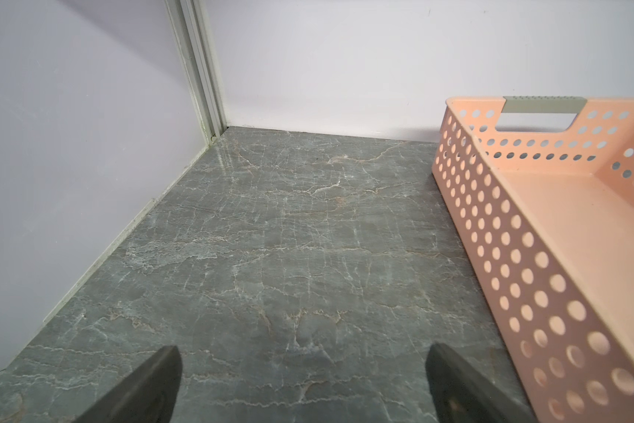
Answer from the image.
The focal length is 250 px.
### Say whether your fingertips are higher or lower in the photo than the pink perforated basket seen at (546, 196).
lower

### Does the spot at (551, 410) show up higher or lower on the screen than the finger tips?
lower

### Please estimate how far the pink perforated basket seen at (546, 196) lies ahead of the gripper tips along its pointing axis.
roughly 19.4 cm

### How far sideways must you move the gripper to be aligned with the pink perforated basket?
right by 28.1 cm

